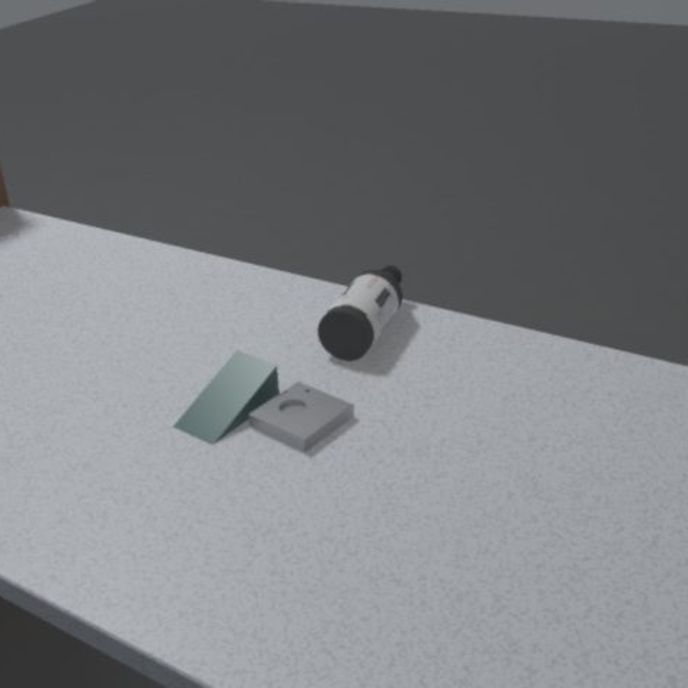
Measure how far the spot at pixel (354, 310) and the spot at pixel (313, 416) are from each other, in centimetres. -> about 15.7 centimetres
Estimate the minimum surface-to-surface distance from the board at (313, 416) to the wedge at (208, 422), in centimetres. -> about 1.0 centimetres
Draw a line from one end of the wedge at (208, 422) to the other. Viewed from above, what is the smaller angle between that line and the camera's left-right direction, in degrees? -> about 54°
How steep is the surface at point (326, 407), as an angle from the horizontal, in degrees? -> about 0°
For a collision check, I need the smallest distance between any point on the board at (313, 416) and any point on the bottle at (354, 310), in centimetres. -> about 8.0 centimetres
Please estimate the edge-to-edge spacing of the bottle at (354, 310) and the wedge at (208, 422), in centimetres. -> about 9.3 centimetres
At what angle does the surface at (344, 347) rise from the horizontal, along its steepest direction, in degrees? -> about 90°
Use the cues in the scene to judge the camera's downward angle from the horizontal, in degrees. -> about 30°
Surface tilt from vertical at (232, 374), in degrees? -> about 69°
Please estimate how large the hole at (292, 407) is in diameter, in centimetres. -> about 3.0 centimetres
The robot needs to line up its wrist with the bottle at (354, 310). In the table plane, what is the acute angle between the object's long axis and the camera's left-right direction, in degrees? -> about 68°
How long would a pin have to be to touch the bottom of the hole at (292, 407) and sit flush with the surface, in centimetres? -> about 0.6 centimetres
